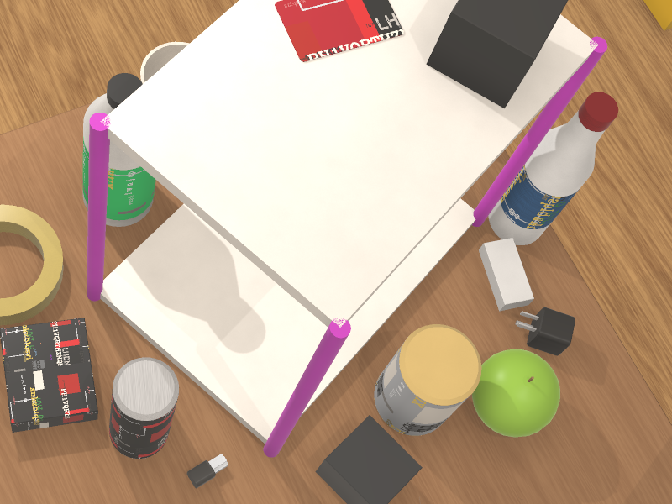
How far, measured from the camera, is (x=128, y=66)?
81.05 inches

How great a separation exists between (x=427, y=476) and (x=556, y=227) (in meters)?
1.016

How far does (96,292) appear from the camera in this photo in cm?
113.7

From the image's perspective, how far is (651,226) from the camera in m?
2.128

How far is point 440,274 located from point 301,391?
324mm

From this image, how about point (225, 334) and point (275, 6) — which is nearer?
point (275, 6)

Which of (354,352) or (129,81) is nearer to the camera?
(129,81)

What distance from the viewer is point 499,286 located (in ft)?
4.003

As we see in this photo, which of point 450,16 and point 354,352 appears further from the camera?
point 354,352

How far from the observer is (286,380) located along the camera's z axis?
3.760ft

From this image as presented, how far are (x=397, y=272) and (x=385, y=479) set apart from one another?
8.51 inches

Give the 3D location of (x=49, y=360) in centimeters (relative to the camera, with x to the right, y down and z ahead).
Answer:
(-25.2, 9.6, 109.7)

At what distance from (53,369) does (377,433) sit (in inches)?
11.50

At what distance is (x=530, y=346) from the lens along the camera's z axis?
1216 millimetres

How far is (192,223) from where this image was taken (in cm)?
119.0

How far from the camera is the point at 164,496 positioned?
1097mm

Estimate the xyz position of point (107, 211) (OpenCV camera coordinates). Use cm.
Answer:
(-21.3, -3.8, 116.0)
